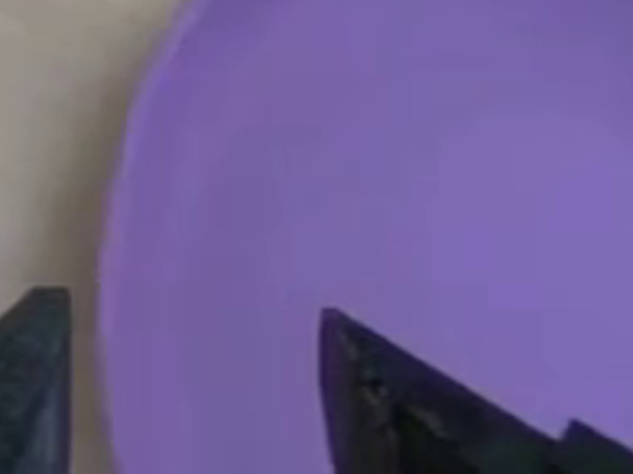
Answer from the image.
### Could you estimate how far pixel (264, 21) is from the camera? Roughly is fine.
19 centimeters.

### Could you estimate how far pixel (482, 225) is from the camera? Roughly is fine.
22 centimeters.

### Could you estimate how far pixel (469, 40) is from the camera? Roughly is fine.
22 centimeters.

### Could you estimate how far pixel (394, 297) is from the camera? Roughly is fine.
20 centimeters.

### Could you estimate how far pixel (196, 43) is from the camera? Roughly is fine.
17 centimeters.

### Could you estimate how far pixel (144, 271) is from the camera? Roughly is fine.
16 centimeters.

